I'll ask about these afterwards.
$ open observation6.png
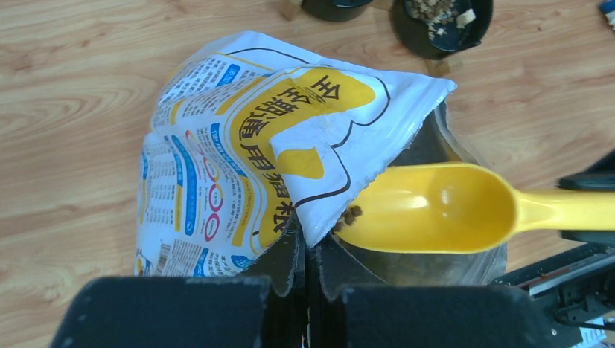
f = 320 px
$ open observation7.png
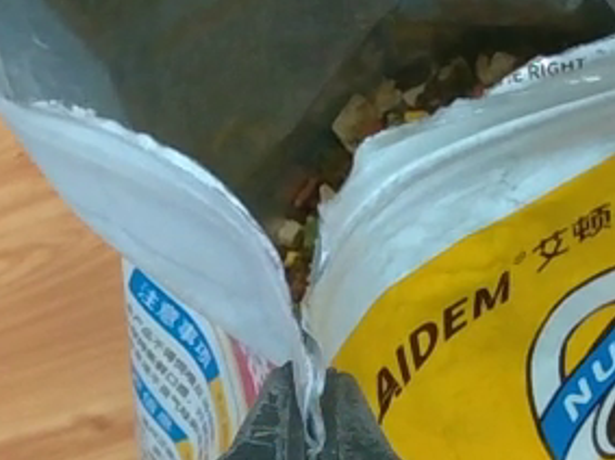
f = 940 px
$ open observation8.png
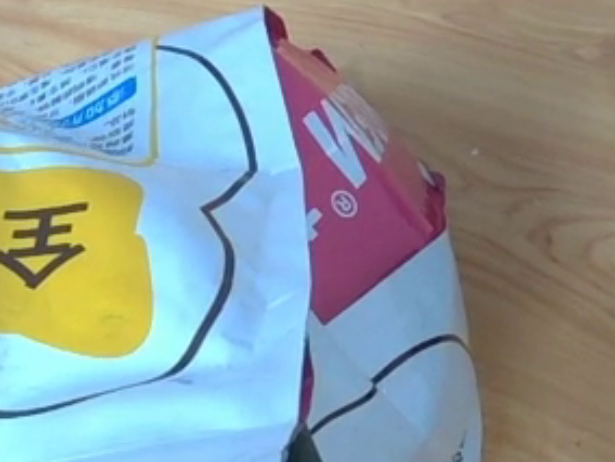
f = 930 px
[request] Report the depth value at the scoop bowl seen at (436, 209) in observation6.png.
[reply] 213 millimetres.
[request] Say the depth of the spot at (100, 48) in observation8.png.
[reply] 452 millimetres.
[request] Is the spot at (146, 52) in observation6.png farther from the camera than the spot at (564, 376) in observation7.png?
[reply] Yes.
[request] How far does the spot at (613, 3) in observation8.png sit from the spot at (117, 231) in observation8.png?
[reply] 272 millimetres.
